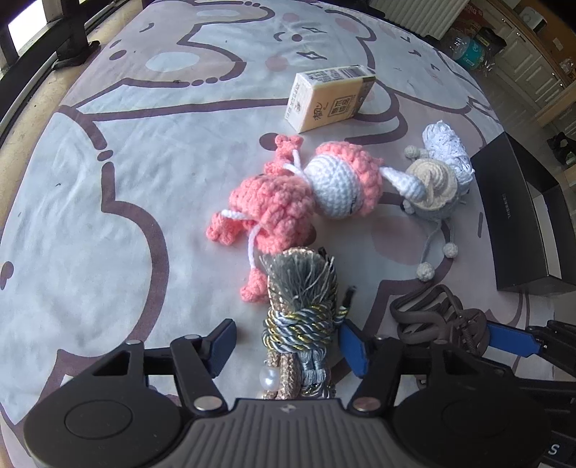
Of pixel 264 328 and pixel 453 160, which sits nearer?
pixel 264 328

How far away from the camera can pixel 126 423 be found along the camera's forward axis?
4.6cm

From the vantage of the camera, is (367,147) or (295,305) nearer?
(295,305)

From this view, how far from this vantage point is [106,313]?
0.146 m

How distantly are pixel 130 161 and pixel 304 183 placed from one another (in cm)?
14.1

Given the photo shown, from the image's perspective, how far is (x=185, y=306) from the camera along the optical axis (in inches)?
6.24

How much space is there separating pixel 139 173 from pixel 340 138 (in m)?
0.172

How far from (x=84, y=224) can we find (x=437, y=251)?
29.0cm

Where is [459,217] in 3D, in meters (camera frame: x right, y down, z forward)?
(0.177, -0.047, 0.232)

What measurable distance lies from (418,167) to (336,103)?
8.5 centimetres

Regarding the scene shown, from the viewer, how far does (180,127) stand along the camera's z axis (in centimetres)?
19.2

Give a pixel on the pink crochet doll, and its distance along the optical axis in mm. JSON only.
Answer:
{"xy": [284, 202], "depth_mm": 136}

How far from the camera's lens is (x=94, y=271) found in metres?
0.151

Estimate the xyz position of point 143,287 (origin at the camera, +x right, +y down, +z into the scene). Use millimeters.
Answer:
(-93, 16, 156)

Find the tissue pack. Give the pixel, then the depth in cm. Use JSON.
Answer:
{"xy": [328, 97], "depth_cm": 18.1}

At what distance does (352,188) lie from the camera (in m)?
0.154

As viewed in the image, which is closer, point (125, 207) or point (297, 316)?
point (297, 316)

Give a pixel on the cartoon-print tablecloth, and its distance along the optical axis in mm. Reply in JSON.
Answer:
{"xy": [108, 187], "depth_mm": 167}

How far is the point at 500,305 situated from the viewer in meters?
0.220

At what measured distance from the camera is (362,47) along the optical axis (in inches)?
11.63

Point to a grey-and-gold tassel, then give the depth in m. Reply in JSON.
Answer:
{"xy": [301, 288], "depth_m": 0.127}
